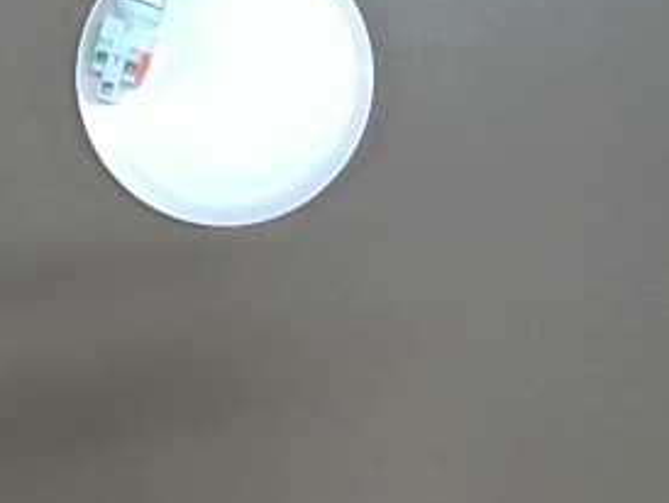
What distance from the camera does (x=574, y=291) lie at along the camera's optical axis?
636 mm

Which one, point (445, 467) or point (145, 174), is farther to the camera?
point (445, 467)

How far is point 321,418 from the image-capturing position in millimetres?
636

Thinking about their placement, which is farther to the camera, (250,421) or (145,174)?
(250,421)

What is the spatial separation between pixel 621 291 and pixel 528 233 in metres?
0.073

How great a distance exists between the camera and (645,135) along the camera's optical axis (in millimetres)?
623

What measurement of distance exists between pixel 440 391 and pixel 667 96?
239 millimetres

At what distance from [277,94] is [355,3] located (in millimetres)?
75

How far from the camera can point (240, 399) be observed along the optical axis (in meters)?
0.629

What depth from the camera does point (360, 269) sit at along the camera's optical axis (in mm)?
622

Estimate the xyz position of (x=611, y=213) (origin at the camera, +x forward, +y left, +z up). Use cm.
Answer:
(62.9, -17.7, 2.5)

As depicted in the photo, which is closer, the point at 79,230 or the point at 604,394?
the point at 79,230

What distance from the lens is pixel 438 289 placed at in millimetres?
628

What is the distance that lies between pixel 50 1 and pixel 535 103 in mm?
316

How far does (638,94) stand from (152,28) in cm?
31.0

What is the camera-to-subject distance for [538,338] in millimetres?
639

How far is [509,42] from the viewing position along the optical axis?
0.606 metres

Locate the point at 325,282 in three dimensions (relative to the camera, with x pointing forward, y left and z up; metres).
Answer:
(0.621, 0.007, -0.019)

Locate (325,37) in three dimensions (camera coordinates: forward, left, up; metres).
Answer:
(0.591, 0.006, 0.134)

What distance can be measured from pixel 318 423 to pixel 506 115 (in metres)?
0.235

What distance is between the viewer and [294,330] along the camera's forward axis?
24.60 inches
